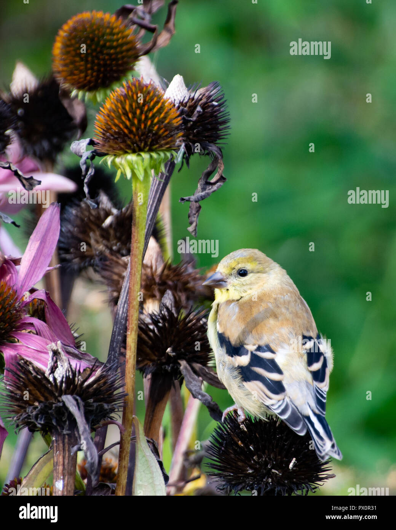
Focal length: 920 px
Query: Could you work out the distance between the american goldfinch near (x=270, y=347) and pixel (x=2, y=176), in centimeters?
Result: 15.5 cm.
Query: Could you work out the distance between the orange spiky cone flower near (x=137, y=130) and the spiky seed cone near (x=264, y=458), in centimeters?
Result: 14.6 cm.
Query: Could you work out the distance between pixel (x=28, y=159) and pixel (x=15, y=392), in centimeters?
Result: 15.0 cm.
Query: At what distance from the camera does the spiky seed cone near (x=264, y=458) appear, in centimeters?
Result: 38.4 cm.
